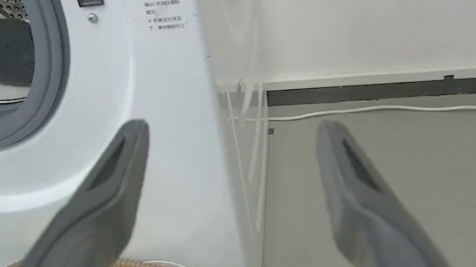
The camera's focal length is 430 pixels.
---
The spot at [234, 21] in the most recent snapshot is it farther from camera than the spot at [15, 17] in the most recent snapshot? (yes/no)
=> No.
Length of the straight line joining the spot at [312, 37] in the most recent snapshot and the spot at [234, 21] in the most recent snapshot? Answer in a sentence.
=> The Euclidean distance from the spot at [312, 37] in the most recent snapshot to the spot at [234, 21] in the most recent snapshot measures 0.417 m.
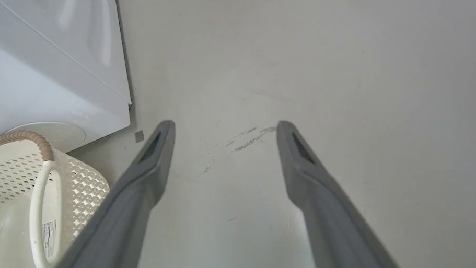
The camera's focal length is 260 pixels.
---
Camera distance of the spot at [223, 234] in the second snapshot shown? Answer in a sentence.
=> The spot at [223, 234] in the second snapshot shown is at a depth of 0.364 m.
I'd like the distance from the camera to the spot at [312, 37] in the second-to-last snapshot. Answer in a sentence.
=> The distance from the camera to the spot at [312, 37] in the second-to-last snapshot is 0.885 m.
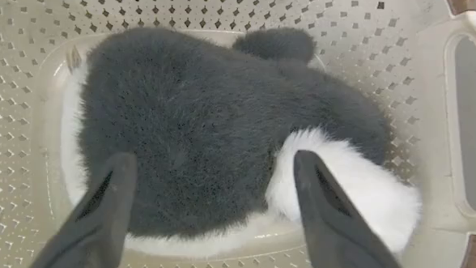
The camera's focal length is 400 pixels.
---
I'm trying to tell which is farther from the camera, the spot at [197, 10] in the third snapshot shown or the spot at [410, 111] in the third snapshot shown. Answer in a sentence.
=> Depth comparison of the spot at [197, 10] in the third snapshot shown and the spot at [410, 111] in the third snapshot shown: the farther is the spot at [197, 10] in the third snapshot shown.
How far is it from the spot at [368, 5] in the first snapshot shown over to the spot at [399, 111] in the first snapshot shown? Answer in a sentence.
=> The vector from the spot at [368, 5] in the first snapshot shown to the spot at [399, 111] in the first snapshot shown has a length of 0.243 m.
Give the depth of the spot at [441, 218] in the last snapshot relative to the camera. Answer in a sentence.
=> From the lens, the spot at [441, 218] in the last snapshot is about 0.222 m away.
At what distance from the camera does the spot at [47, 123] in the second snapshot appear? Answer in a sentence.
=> The spot at [47, 123] in the second snapshot sits 0.333 m from the camera.
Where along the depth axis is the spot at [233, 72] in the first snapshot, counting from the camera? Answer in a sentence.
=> The estimated depth of the spot at [233, 72] in the first snapshot from the camera is 0.470 m.
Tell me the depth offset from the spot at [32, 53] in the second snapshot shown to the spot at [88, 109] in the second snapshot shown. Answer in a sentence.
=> The depth offset of the spot at [88, 109] in the second snapshot shown relative to the spot at [32, 53] in the second snapshot shown is 0.088 m.
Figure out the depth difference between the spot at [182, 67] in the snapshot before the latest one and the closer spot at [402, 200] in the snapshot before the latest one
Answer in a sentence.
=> The spot at [182, 67] in the snapshot before the latest one sits deeper in the scene than the spot at [402, 200] in the snapshot before the latest one, by 0.139 m.
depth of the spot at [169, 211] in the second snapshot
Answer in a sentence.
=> From the look of it, the spot at [169, 211] in the second snapshot is 0.389 m from the camera.
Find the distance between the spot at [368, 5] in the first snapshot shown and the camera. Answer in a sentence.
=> The distance from the camera to the spot at [368, 5] in the first snapshot shown comes out to 0.835 m.
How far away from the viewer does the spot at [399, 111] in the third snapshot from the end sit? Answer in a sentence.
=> Measured from the camera, the spot at [399, 111] in the third snapshot from the end is 0.930 m away.
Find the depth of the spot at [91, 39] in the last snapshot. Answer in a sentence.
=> The depth of the spot at [91, 39] in the last snapshot is 0.315 m.
